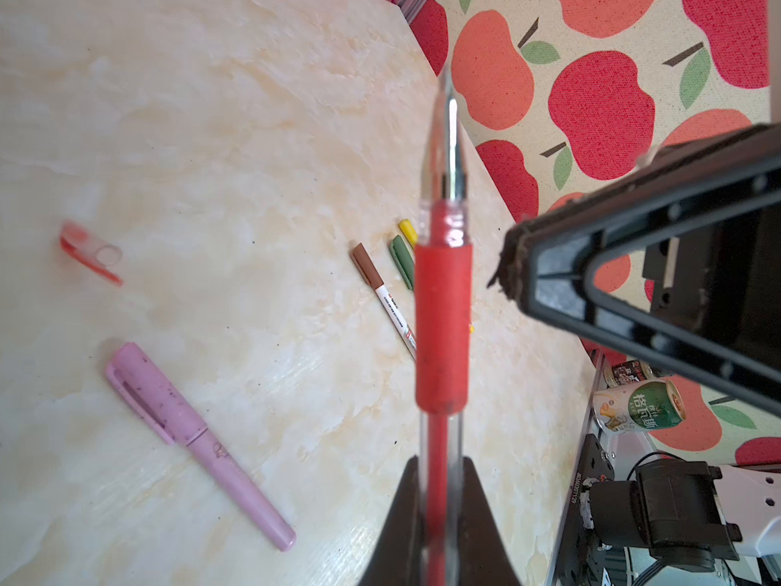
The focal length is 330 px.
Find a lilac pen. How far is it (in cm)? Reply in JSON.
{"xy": [136, 378], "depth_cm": 17.1}
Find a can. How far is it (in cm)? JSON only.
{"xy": [641, 405], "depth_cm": 48.8}
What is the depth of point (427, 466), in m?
0.064
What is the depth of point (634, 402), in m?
0.494
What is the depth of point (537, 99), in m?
0.578
